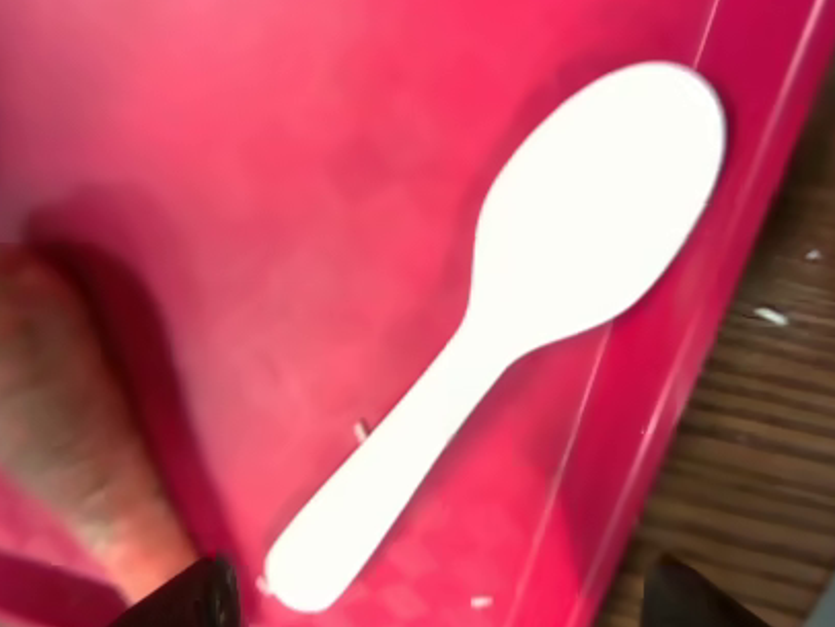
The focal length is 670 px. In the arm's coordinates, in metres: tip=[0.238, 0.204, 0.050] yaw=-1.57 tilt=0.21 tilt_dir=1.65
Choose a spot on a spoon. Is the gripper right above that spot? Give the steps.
Spoon: pixel (506, 323)
Where the gripper would land: (494, 393)
Error right in the image ~ 0.003 m
Error up in the image ~ 0.020 m
Image right, in the arm's axes = (cos(yaw), sin(yaw)) = (cos(-1.57), sin(-1.57)) = (0.001, -1.000)
Image up, in the arm's axes = (-sin(yaw), cos(yaw)) = (1.000, 0.001)
Move = error right * image right + error up * image up = 0.003 * (0.001, -1.000) + 0.020 * (1.000, 0.001) = (0.020, -0.003) m
Target = tip + move = (0.238, 0.204) + (0.020, -0.003) = (0.258, 0.201) m
Distance to move = sqrt(0.020**2 + (-0.003)**2) = 0.02022 m
Lined up (within 0.02 m)? 0.02022 >= 0.02, so no
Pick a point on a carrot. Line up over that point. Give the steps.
Carrot: pixel (35, 406)
Where the gripper would land: (494, 393)
Error right in the image ~ -0.095 m
Error up in the image ~ -0.001 m
Image right, in the arm's axes = (cos(yaw), sin(yaw)) = (cos(-1.57), sin(-1.57)) = (0.001, -1.000)
Image up, in the arm's axes = (-sin(yaw), cos(yaw)) = (1.000, 0.001)
Move = error right * image right + error up * image up = -0.095 * (0.001, -1.000) + (-0.001) * (1.000, 0.001) = (-0.001, 0.095) m
Target = tip + move = (0.238, 0.204) + (-0.001, 0.095) = (0.237, 0.299) m
Distance to move = sqrt((-0.001)**2 + 0.095**2) = 0.095 m
Lined up before the move (within 0.02 m)? 0.095 >= 0.02, so no
